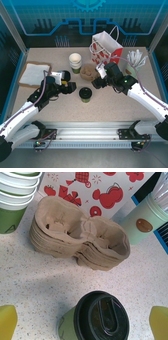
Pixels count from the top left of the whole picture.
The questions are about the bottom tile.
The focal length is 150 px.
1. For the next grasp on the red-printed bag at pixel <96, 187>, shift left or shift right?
In the photo, the red-printed bag at pixel <96, 187> is found to the right of the gripper.
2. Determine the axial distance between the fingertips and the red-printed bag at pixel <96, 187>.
For the fingertips to be even with the red-printed bag at pixel <96, 187>, the arm must advance 32.9 cm.
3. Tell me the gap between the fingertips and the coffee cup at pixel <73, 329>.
Measured from the fingertips, the coffee cup at pixel <73, 329> is 12.1 cm away.
